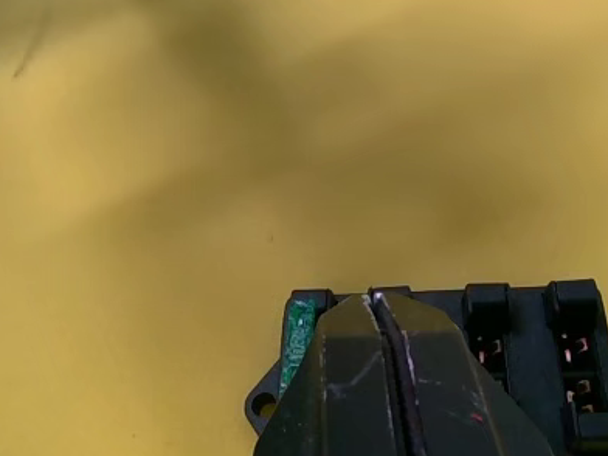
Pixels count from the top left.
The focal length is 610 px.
Question: how far is point (x=208, y=171) from point (x=385, y=154) in real life
In inches, please. Just the number.
Answer: 1.9

Question: How far back from the lens is point (x=231, y=5) (inches)? Just the number.
Answer: 8.1

Question: whether point (x=413, y=0) is farther from the viewer than point (x=385, y=154)
(yes/no)
Answer: Yes.

Question: Identify whichever of point (x=456, y=340) and point (x=208, y=171) lies farther from the camera.
Answer: point (x=208, y=171)

